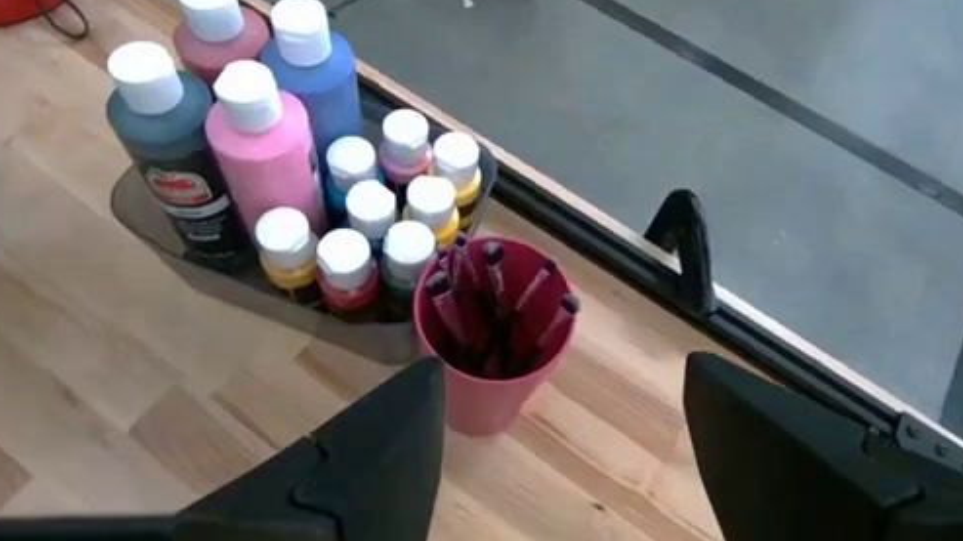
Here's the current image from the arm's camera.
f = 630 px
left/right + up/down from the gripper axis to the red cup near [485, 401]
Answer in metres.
Move 0.027 m left and 0.118 m down.

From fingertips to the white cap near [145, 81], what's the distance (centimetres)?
Approximately 28.1 cm.

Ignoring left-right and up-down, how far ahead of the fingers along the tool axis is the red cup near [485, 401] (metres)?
0.176 m from the fingertips.

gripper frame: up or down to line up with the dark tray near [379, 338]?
You'd move down.

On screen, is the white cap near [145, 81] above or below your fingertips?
In the shot, the white cap near [145, 81] is above the fingertips.

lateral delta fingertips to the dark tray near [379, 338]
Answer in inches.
That's 3.6 in left.

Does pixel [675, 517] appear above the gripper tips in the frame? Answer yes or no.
No.

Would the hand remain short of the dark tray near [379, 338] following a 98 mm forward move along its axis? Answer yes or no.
Yes.

